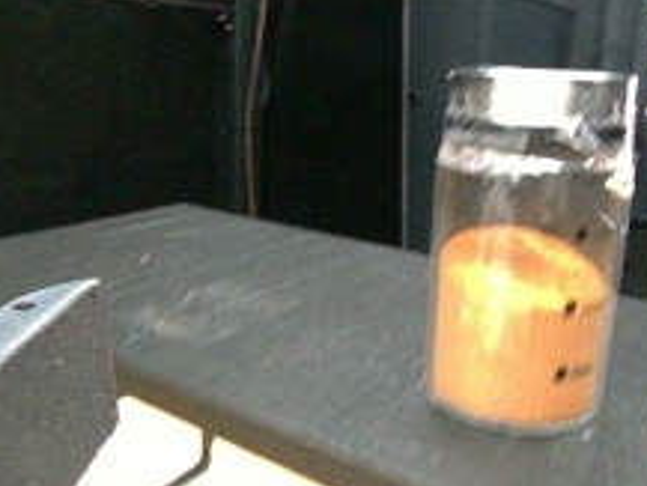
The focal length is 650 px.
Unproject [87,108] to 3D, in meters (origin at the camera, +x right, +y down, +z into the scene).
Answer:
(-0.429, -0.246, 1.220)

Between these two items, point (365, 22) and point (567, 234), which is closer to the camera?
point (567, 234)

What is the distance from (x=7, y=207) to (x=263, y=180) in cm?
49.3

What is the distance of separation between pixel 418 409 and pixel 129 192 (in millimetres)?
1187

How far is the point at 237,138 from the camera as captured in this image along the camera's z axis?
1352 millimetres

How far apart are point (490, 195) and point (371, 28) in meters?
1.189

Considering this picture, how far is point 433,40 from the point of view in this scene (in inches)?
64.65

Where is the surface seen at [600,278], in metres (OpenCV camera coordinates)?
(0.079, 0.010, 0.178)

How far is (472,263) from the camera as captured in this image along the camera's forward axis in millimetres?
183

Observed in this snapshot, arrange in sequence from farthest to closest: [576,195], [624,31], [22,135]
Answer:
[624,31]
[22,135]
[576,195]

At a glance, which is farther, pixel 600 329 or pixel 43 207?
pixel 43 207

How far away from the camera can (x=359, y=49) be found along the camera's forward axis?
130.2 cm

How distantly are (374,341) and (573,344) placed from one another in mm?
92

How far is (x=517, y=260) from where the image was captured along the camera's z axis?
17.6 cm

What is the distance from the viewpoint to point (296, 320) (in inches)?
10.81

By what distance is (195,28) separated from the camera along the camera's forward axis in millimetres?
1374

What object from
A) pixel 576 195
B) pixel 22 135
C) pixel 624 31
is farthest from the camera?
pixel 624 31

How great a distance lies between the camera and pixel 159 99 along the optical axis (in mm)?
1335

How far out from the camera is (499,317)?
181 mm

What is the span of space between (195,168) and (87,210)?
10.30 inches

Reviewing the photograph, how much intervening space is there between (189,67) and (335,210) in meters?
0.427

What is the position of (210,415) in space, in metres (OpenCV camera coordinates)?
(-0.036, 0.056, 0.211)

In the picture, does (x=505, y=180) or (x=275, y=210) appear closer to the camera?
(x=505, y=180)
